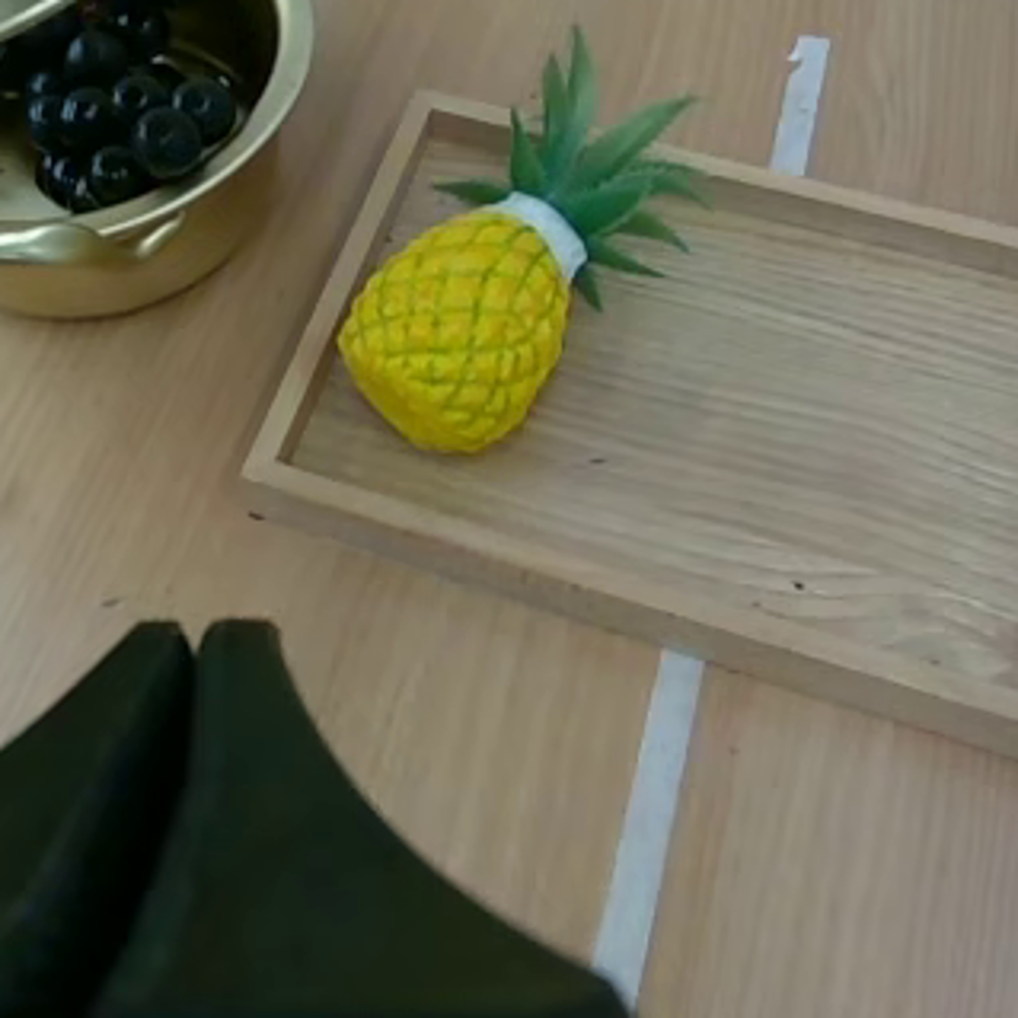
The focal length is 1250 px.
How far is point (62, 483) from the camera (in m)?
0.386
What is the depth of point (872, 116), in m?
0.445
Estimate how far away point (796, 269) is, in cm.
40.1
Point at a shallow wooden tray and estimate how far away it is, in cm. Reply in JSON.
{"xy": [895, 457], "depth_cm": 36.4}
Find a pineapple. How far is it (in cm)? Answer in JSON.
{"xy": [454, 330], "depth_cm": 33.0}
